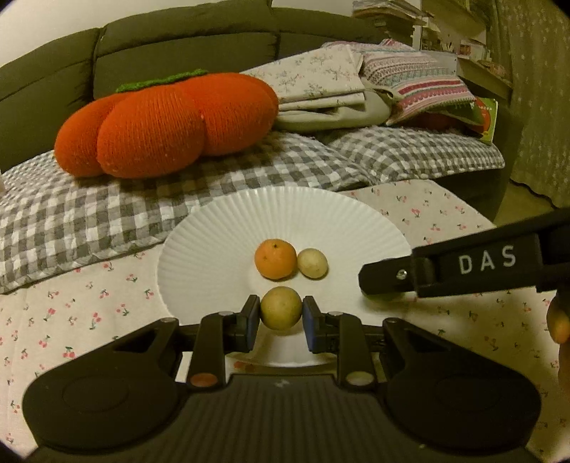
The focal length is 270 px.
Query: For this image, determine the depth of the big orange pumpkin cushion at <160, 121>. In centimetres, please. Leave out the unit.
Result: 24.1
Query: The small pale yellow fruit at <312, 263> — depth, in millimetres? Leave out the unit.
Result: 226
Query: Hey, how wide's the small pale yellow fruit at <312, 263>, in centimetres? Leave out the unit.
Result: 2.7
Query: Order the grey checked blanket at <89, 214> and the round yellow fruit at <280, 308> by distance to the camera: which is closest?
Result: round yellow fruit
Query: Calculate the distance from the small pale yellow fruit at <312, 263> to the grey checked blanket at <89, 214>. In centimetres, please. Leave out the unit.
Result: 25.4
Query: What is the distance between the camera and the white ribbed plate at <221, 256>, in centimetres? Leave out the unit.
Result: 23.9
